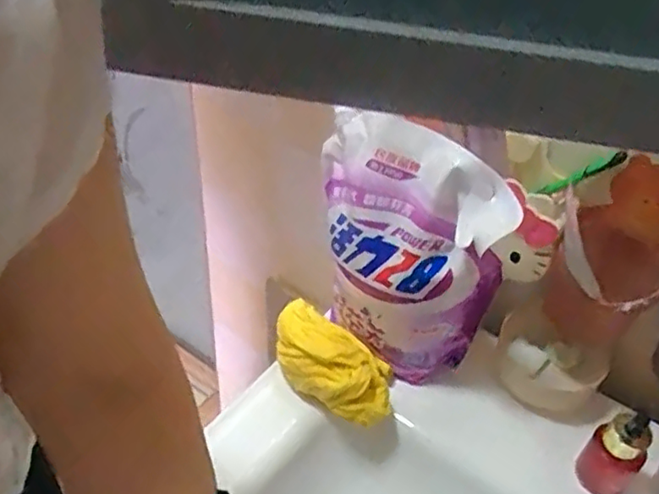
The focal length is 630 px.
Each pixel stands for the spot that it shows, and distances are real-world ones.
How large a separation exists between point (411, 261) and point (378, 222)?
1.85 inches

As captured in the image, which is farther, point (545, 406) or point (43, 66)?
point (545, 406)

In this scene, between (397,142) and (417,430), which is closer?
(397,142)

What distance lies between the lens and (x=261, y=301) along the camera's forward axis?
1.010m

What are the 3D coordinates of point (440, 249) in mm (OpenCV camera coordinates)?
(97, 2, 550)

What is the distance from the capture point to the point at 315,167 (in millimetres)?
798

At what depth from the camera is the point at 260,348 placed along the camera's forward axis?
1.047 meters

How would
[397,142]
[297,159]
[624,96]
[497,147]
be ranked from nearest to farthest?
[624,96]
[397,142]
[497,147]
[297,159]

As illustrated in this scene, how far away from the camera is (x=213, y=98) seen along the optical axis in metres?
0.905

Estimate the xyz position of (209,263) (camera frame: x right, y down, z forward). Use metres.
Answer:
(-0.198, 0.027, 1.041)

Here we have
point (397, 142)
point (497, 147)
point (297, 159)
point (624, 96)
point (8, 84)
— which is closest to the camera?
point (8, 84)

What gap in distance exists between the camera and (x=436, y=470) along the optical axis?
0.615 m

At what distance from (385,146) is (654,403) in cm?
40.0

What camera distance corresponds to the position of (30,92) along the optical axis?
221 millimetres

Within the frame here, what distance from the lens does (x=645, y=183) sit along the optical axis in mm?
553

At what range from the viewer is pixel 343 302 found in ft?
2.114

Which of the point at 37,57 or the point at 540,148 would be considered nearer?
the point at 37,57

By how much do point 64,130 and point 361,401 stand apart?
16.65 inches

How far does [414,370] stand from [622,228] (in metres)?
0.241

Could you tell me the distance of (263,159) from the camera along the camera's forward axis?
2.866ft

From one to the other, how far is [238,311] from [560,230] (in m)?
0.614

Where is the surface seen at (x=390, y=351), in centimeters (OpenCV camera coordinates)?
(6.1, 10.4, 63.1)

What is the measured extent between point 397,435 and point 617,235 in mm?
286
